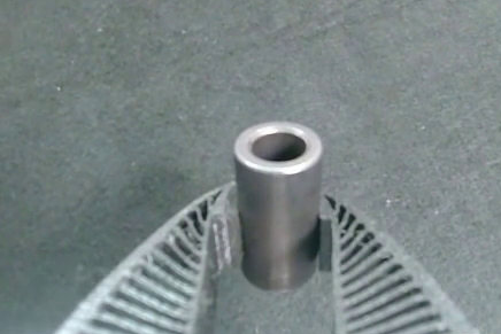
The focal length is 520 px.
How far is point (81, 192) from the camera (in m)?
0.177
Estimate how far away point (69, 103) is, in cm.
19.1
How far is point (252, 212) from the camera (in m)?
0.117
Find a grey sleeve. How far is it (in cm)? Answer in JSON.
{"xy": [277, 202], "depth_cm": 11.4}
